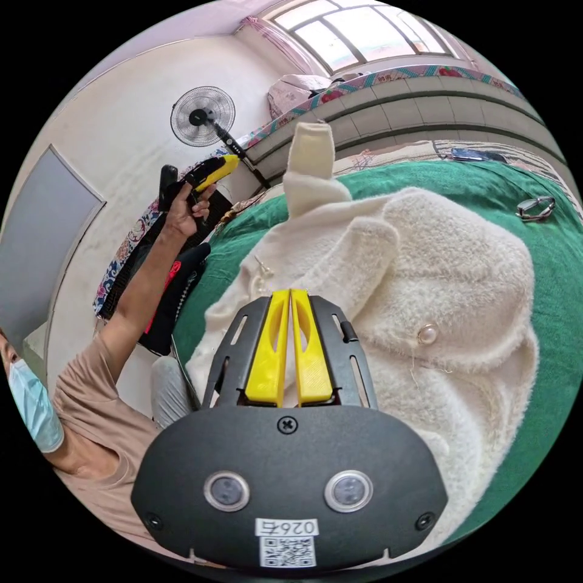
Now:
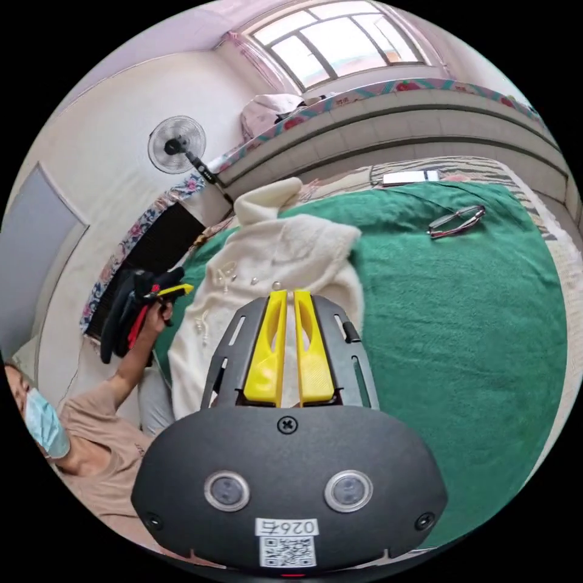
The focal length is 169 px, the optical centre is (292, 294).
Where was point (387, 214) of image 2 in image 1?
[475, 186]
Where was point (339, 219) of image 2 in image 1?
[419, 183]
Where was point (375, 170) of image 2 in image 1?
[437, 144]
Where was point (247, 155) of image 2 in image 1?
[279, 129]
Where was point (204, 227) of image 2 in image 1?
[232, 203]
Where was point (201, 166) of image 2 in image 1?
[229, 139]
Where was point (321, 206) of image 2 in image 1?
[390, 171]
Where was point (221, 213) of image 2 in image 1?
[251, 189]
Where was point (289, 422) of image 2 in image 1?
on the gripper
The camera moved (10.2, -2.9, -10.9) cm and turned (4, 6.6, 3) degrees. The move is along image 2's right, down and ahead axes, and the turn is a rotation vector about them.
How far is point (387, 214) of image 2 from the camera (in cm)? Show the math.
Same point in image 1: (475, 186)
Lens distortion: too large to triangulate
Depth by eye ≈ 32.6 cm
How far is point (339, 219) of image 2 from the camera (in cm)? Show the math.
Same point in image 1: (419, 183)
Lens distortion: too large to triangulate
Depth by eye ≈ 40.2 cm
